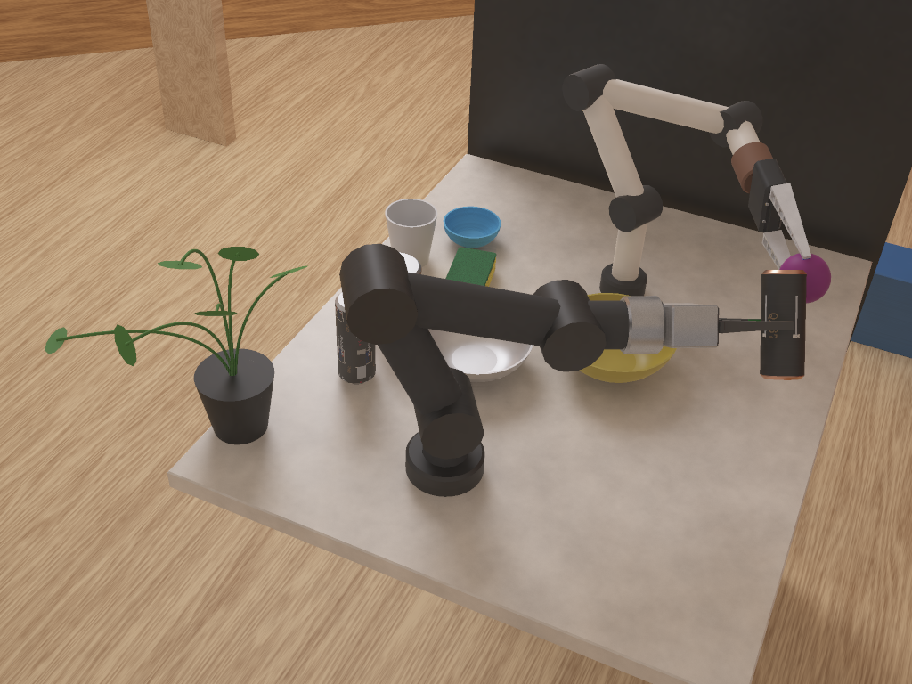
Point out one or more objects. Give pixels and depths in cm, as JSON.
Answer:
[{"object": "cup", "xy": [411, 236], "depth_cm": 166.8}, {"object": "bowl", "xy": [471, 226], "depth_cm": 180.8}]

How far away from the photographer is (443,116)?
12.832ft

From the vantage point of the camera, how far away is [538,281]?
1707 mm

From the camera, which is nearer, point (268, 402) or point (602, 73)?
point (268, 402)

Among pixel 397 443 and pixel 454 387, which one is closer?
pixel 454 387

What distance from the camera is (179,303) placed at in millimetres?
3009

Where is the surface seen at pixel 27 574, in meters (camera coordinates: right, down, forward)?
(-0.912, 0.493, 2.277)

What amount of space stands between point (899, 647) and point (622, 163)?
4.234 ft

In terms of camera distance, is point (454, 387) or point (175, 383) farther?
point (175, 383)

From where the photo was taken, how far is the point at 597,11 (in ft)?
5.808

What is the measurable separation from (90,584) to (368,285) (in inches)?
56.42

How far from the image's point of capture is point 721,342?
1.606m

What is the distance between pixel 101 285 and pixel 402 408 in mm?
1862

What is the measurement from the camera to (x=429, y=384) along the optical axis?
4.087ft

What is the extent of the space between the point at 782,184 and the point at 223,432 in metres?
0.809

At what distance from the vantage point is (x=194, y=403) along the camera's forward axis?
2697 mm

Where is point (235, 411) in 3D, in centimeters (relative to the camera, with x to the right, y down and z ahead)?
(-27.8, 8.8, 135.3)

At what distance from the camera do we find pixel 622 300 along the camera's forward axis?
51.24 inches
